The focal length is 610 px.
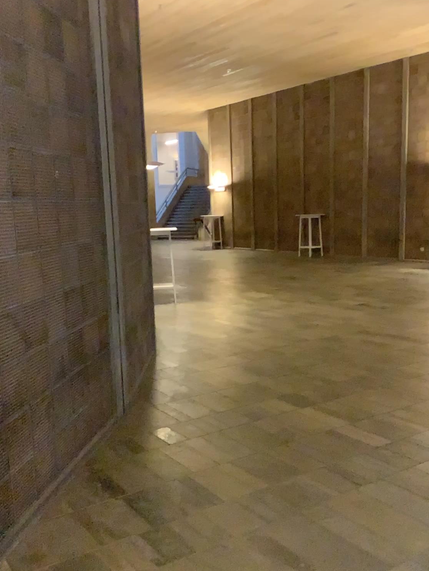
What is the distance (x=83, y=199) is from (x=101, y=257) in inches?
17.8

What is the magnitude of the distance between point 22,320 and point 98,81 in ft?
6.24

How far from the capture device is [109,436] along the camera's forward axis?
408 centimetres

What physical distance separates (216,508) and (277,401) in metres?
1.68

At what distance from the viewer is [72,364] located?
357cm

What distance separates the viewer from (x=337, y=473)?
3404 millimetres

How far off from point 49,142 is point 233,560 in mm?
2270

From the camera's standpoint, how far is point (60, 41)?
3.50m

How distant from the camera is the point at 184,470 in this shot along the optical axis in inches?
139

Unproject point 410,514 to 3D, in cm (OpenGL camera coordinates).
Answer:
(95, -111, -292)

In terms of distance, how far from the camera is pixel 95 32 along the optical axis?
4.06 m

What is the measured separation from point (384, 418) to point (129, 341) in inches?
77.7

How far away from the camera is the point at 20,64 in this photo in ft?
9.80

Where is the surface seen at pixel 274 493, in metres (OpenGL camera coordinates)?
(0.32, -1.10, -3.20)

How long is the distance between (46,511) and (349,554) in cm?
151

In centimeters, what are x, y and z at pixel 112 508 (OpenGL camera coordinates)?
(-52, -114, -310)

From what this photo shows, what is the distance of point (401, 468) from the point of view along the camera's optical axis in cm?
344

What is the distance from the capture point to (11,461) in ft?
9.29
